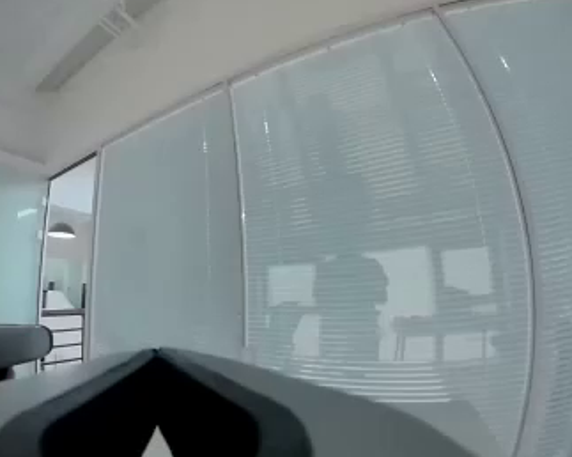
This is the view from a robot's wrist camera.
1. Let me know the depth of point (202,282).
approximately 4.0 feet
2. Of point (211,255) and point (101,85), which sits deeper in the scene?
point (101,85)
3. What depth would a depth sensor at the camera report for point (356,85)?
approximately 3.7 feet
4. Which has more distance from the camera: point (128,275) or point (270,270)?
point (128,275)
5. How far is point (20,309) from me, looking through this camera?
approximately 4.8 feet
